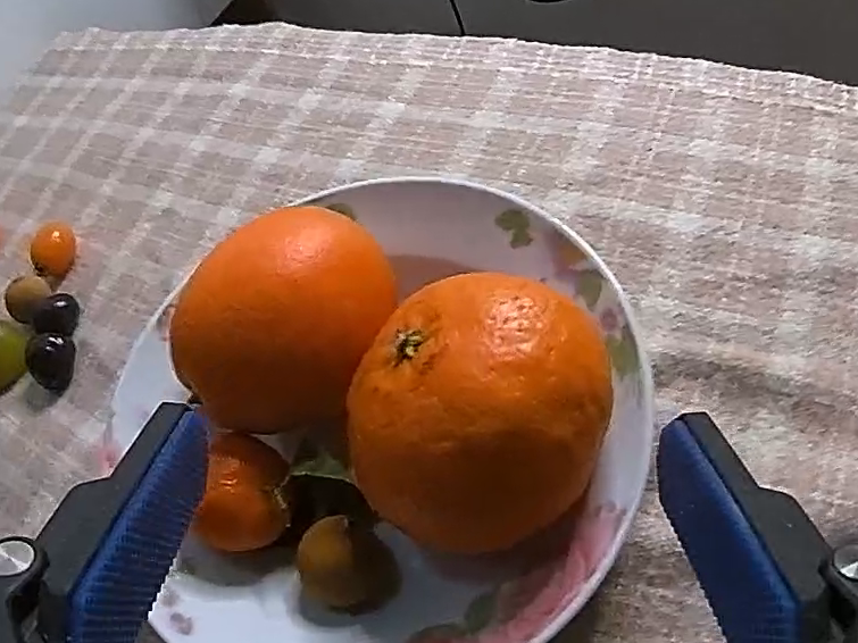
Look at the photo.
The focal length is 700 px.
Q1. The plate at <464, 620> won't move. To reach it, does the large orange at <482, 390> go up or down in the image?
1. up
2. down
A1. 2.

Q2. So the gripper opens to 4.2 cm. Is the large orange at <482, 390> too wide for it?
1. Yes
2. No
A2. 1.

